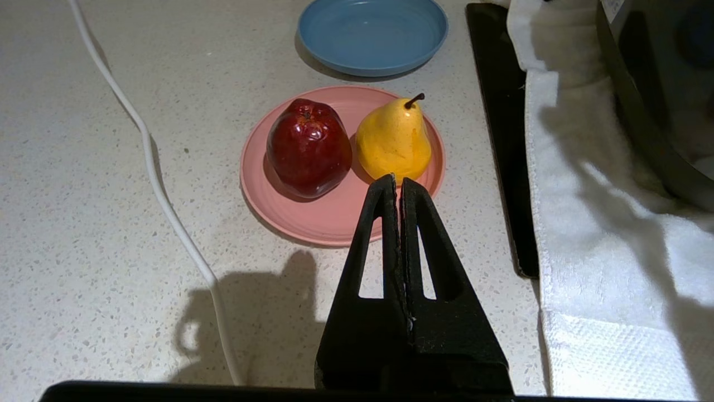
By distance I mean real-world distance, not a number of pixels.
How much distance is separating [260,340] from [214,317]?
39mm

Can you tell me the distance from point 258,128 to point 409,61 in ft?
0.613

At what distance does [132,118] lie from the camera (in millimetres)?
369

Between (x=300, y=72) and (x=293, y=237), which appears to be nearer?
(x=293, y=237)

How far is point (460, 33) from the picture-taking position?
0.464 metres

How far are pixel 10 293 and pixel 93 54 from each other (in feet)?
0.956

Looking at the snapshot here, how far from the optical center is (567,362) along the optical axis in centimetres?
25.0

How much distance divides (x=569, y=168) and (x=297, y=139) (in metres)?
0.260

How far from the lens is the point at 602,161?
34.7cm

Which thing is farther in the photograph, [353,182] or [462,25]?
[462,25]

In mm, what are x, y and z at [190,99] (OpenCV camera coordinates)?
(-181, -118, 387)

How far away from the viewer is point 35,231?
300 millimetres

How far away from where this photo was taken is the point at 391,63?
1.386 ft

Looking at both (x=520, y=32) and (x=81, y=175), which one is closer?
(x=81, y=175)

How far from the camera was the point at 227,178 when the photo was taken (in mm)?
330

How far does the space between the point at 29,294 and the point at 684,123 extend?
51.9 cm

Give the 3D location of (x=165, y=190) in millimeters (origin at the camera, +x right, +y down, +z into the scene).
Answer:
(-172, -16, 321)

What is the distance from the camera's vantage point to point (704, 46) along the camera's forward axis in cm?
25.1

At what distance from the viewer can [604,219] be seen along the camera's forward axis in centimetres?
31.3

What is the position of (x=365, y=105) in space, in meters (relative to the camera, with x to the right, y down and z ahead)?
(0.008, -0.109, 0.380)
